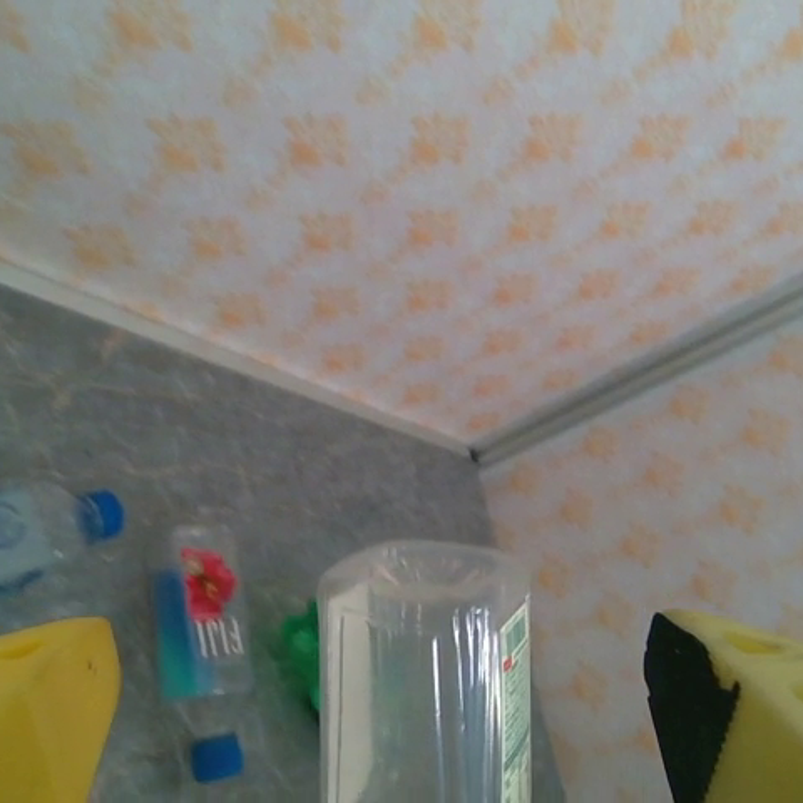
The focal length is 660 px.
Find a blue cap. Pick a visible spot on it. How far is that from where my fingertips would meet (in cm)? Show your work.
Where the fingertips would meet: pixel (378, 646), depth ≈ 9.4 cm
Blue cap: pixel (216, 756), depth ≈ 41.8 cm
Ahead = object depth − fingertip depth = 41.8 − 9.4 = 32.4 cm
Right of the fingertips ≈ -9.9 cm
Down from the fingertips ≈ 19.2 cm
Straight-line distance = √(ahead² + right² + down²) = √(32.4² + (-9.9)² + 19.2²) = 38.9 cm
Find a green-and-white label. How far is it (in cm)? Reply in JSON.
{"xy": [517, 628], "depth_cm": 19.7}
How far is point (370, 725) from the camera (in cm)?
20.7
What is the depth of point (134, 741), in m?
0.413
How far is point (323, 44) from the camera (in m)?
0.426
